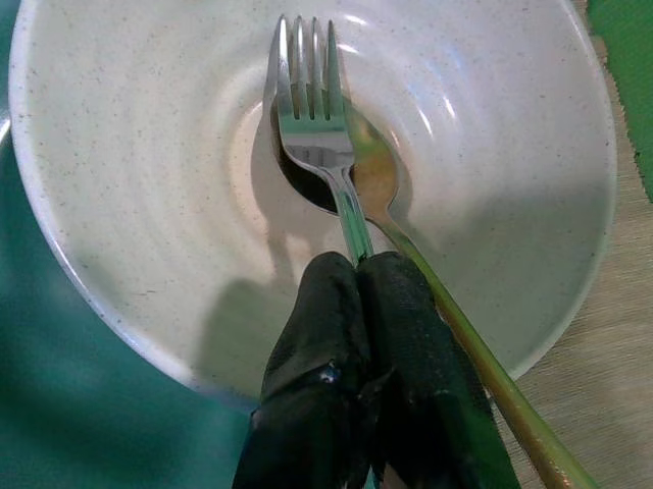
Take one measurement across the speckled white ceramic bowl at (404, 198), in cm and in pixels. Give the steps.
Real size: about 16.3 cm
Endpoints: (29, 198), (612, 198)
Size in pixels = 612 - 29 = 583 px
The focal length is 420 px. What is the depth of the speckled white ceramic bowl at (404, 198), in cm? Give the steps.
Depth = focal length * real size / size in pixels = 420 * 16.3 / 583 = 11.7 cm
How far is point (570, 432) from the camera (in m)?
0.188
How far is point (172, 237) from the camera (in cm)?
12.0
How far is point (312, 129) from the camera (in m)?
0.150
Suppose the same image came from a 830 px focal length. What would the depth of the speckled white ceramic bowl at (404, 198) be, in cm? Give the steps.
Depth = focal length * real size / size in pixels = 830 * 16.3 / 583 = 23.2 cm
